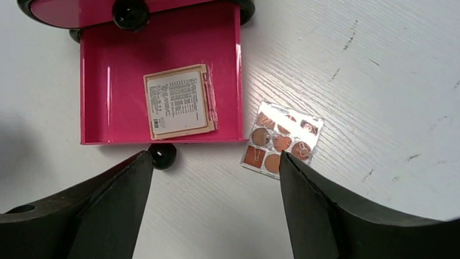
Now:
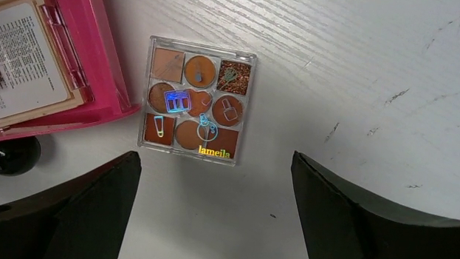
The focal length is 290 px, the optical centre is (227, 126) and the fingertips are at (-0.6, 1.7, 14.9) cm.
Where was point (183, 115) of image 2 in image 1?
[272, 149]
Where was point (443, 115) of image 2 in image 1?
[444, 174]
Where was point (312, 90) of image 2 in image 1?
[356, 146]
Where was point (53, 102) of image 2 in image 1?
[195, 127]
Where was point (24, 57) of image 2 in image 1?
[185, 99]
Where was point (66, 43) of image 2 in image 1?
[211, 95]
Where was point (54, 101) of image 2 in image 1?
[195, 127]
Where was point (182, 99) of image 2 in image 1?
[273, 139]
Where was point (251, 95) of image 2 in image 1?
[317, 143]
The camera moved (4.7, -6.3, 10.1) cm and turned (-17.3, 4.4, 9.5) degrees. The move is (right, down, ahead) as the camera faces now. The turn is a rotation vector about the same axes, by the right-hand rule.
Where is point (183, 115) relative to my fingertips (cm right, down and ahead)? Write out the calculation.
Match in image 1: (272, 149)
Lens distortion: small
With the camera's turn undone = (272, 149) rotated by (17.3, -4.4, -9.5) degrees = (246, 55)
Shift in x = 246 - 183 = 63 px
Pixels from centre = 246 - 227 = 19 px
Depth = (focal length * move right - pixels from centre * move ahead) / shift = (290 * 4.7 - 19 * 10.1) / 63 = (1363 - 191.9) / 63 = 1171.1 / 63 = 18.6 cm
Right of the camera = (x - centre x) * depth / focal length = (183 - 227) * 18.6 / 290 = -2.8 cm
Down from the camera = (y - centre y) * depth / focal length = (115 - 126) * 18.6 / 290 = -0.7 cm
Offset = (right, down, depth) - fingertips = (-2.8, -0.7, 18.6) - (-0.6, 1.7, 14.9) = (-2.2, -2.4, 3.7) cm
Between the fingers? no
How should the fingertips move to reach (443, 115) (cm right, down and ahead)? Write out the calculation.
Match in image 1: (444, 174)
Lens distortion: small
With the camera's turn undone = (444, 174) rotated by (17.3, -4.4, -9.5) degrees = (411, 52)
Shift in y = 52 - 115 = -63 px
Pixels from centre = 52 - 126 = -74 px
Depth = (focal length * move down - pixels from centre * move ahead) / shift = (290 * (-6.3) - (-74) * 10.1) / (-63) = (-1827 - (-747.4)) / (-63) = -1079.6 / (-63) = 17.1 cm
Right of the camera ~ 12.9 cm
Down from the camera ~ -0.7 cm
Offset = (right, down, depth) - fingertips = (12.9, -0.7, 17.1) - (-0.6, 1.7, 14.9) = (13.5, -2.4, 2.2) cm
Between the fingers? no
